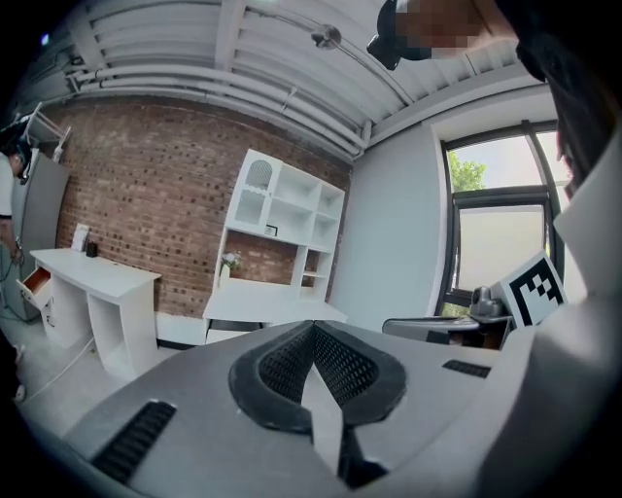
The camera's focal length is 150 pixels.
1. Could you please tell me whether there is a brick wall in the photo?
Yes, there is a brick wall in the background.
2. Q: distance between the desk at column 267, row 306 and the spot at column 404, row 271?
42.8 inches
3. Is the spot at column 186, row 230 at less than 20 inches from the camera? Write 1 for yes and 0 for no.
0
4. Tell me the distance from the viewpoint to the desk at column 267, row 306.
38.5 inches
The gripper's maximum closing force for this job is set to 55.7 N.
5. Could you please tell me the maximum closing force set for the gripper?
It is 55.7 N.
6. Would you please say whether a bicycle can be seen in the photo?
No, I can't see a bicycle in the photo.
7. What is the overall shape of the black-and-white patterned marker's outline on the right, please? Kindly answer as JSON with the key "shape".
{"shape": "square"}
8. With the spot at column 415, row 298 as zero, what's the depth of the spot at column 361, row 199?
27.3 inches
